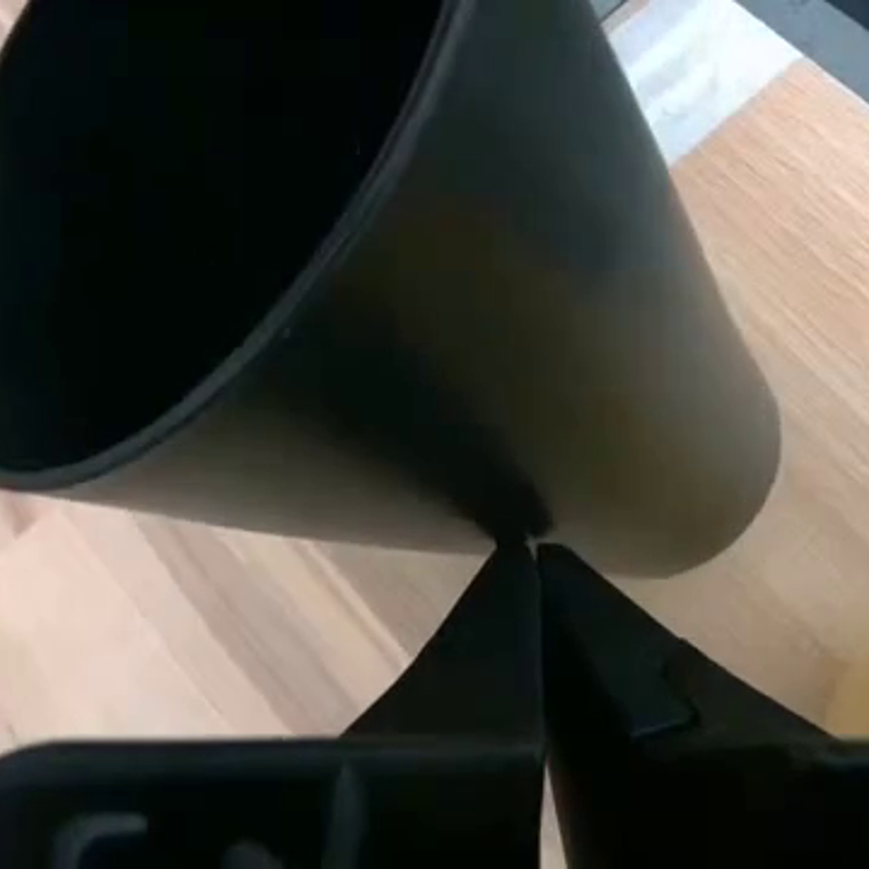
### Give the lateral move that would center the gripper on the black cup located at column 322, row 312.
Left: 2.2 centimetres.

